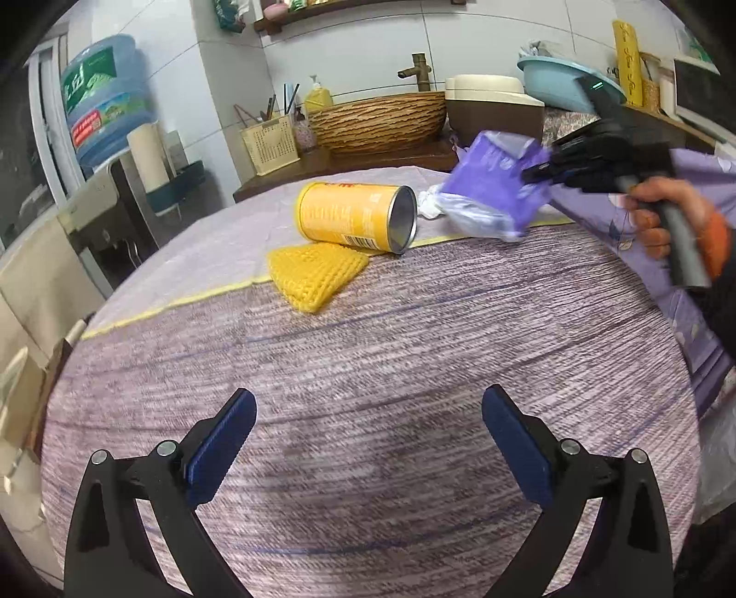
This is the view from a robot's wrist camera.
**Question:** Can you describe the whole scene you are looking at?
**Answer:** You are facing a rounded, cloth-covered table with a yellow can on its side, a piece of yellow textured material and a crinkled purple pack near the far edge. Behind it, a counter against a tiled wall holds a woven-looking basin and a blue basin, and a large water bottle stands at the left. A hand at the right is holding a dark gripper tool by the purple pack.

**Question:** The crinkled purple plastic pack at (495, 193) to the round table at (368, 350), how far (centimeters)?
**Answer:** 21.2 cm

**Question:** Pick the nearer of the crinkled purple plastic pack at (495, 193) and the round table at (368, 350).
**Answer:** the round table

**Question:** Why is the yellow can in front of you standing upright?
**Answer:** It isn't upright; the yellow can is lying on its side.

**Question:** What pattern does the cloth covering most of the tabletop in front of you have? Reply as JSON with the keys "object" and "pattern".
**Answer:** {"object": "tabletop cloth", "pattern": "streaky lines in light and dark shades"}

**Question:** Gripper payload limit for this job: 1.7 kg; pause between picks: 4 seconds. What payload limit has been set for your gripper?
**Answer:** 1.7 kg

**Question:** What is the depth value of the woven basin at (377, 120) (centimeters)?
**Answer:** 53.0 cm

